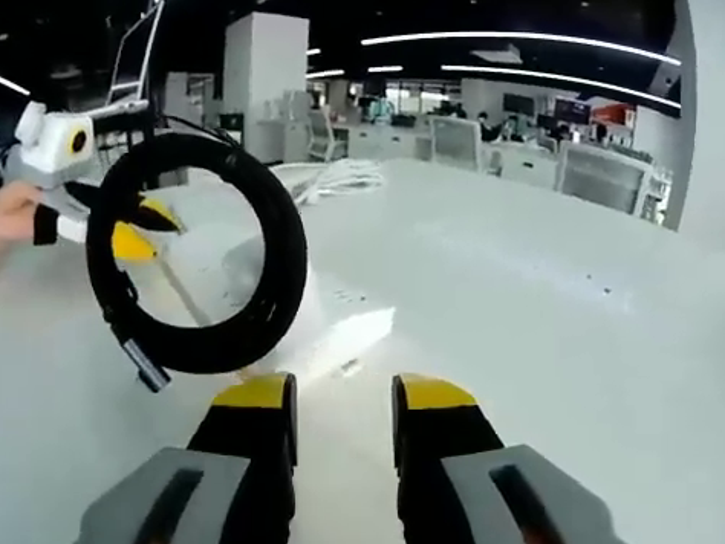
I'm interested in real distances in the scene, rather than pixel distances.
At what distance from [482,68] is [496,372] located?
5.573 meters

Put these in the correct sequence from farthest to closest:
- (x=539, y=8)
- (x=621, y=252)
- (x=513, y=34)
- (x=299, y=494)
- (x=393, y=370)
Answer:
(x=513, y=34), (x=539, y=8), (x=621, y=252), (x=393, y=370), (x=299, y=494)

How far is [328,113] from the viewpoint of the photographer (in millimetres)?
3172

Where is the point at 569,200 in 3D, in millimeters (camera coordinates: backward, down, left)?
(-691, -166, -536)

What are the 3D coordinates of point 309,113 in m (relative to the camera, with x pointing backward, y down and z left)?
(-3.292, -1.780, 0.589)

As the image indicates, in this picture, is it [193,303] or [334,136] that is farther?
[334,136]

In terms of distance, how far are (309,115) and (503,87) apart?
3253 millimetres

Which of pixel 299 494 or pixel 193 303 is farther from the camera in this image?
pixel 193 303

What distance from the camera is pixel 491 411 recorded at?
0.164 meters

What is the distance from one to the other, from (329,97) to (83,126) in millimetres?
5233

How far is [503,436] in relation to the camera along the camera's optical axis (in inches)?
5.82

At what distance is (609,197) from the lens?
1.059 meters

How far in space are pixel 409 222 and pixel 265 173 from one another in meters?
0.334

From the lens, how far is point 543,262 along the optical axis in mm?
346

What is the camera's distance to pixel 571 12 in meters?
2.241

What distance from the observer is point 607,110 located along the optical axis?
359.1 centimetres

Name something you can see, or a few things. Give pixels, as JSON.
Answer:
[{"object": "coil", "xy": [199, 272]}]

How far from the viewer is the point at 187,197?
0.500 m
